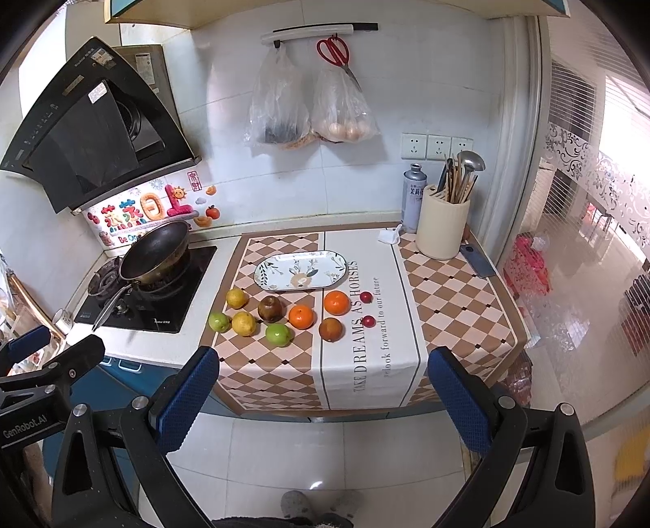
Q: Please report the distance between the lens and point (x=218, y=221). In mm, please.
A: 939 mm
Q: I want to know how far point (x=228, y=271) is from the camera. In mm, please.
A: 809 mm
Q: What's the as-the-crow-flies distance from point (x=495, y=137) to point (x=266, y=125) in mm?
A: 771 mm
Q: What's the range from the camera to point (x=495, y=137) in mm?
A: 663 mm
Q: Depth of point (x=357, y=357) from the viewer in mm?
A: 539 mm
